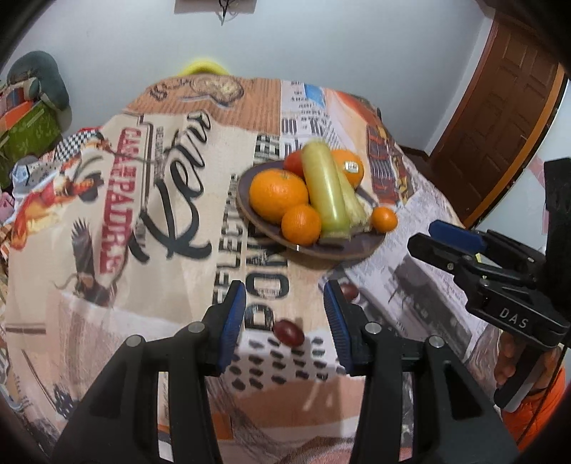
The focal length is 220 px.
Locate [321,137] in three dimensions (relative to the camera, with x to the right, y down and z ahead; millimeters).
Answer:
(67, -180, 396)

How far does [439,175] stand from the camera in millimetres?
1755

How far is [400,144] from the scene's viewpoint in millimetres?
1756

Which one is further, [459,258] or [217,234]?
[217,234]

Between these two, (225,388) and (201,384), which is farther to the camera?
(225,388)

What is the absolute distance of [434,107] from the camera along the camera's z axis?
1.433 metres

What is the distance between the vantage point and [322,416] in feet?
0.414

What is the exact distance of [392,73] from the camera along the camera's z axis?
1.137 metres

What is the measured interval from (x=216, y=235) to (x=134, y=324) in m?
0.122

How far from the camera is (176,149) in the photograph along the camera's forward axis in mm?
254

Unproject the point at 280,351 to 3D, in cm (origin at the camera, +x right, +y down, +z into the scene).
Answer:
(-0.5, 10.1, 16.3)

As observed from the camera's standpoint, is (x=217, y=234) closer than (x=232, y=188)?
Yes

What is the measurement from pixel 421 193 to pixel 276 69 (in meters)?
1.117

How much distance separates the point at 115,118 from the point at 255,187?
306mm

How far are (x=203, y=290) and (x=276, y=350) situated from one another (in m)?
0.083

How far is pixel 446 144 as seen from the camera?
1.586 meters

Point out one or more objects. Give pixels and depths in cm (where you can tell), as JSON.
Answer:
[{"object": "tablecloth", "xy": [171, 214], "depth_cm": 22.1}, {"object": "dark round plate", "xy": [360, 246], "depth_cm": 22.8}, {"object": "wooden door", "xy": [500, 118]}, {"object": "red fruit", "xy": [294, 162], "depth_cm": 28.6}]

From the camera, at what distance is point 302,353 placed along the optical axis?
6.54 inches
